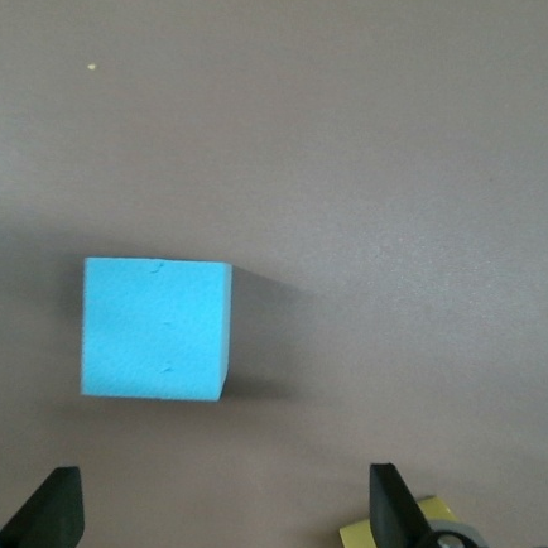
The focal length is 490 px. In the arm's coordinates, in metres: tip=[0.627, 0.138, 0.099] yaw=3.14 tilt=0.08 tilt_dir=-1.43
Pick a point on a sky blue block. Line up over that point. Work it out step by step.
Sky blue block: at (157, 316)
Where the gripper would land: (239, 395)
Gap right in the picture: about -0.031 m
Gap up in the picture: about 0.049 m
Picture right, in the arm's axes = (cos(yaw), sin(yaw)) = (cos(3.14), sin(3.14)) = (-1.000, 0.002)
Picture up, in the arm's axes = (-sin(yaw), cos(yaw)) = (-0.002, -1.000)
Move = gap right * picture right + gap up * picture up = -0.031 * (-1.000, 0.002) + 0.049 * (-0.002, -1.000) = (0.031, -0.049) m
Target = tip + move = (0.627, 0.138) + (0.031, -0.049) = (0.658, 0.089) m
Length of the move = sqrt(0.031^2 + (-0.049)^2) = 0.058 m
Already lined up (within 0.02 m)? 0.058 >= 0.02, so no
